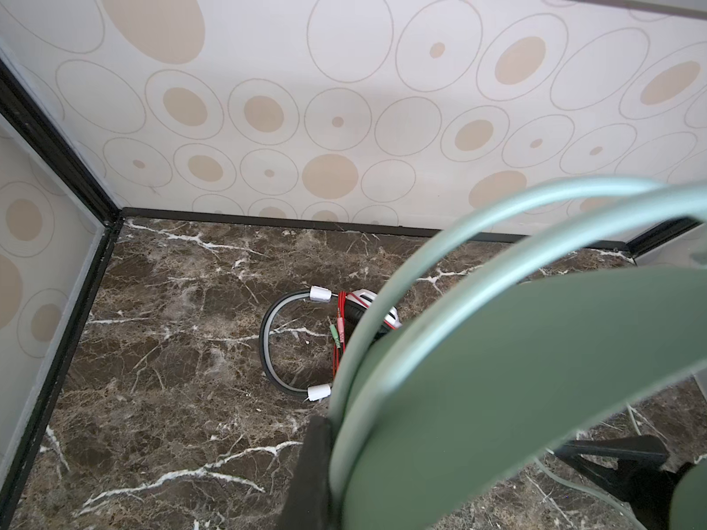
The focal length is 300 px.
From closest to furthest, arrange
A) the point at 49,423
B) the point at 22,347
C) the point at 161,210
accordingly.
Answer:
the point at 49,423 → the point at 22,347 → the point at 161,210

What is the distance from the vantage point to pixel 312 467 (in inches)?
2.85

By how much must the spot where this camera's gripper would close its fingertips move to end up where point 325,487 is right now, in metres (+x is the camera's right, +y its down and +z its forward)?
(0.000, -0.004, -0.027)

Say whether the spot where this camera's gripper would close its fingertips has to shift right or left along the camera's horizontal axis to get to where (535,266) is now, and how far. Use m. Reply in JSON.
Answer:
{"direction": "right", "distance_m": 0.045}

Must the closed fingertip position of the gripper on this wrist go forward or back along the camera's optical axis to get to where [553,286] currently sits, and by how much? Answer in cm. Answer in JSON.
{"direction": "back", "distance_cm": 1.8}

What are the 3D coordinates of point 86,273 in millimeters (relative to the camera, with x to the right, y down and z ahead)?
(-501, 14, 527)

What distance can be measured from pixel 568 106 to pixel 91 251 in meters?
0.852

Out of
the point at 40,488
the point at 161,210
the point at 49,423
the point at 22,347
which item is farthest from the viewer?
the point at 161,210

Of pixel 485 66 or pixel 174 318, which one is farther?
pixel 174 318

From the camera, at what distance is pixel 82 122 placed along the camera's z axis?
0.423m

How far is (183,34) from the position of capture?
1.125 feet

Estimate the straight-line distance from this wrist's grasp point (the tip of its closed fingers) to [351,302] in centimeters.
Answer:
37.2

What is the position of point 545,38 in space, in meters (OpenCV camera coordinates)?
(0.233, -0.259, 0.377)

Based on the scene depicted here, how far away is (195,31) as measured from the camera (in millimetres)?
341

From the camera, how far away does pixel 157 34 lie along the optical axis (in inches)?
13.36

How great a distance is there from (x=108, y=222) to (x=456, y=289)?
716mm

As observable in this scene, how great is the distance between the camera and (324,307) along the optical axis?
538 millimetres

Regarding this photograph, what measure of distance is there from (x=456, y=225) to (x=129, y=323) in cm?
55.6

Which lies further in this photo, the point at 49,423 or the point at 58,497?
the point at 49,423

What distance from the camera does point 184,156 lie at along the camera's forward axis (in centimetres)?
48.9

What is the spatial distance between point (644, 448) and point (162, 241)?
694 millimetres

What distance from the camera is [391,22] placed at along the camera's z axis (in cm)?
35.1

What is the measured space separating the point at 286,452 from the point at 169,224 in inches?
17.29

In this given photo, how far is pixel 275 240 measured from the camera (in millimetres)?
582

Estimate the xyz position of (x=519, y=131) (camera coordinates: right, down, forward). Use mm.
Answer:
(265, -200, 493)

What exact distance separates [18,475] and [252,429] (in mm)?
318

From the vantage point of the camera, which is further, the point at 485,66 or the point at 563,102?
the point at 563,102
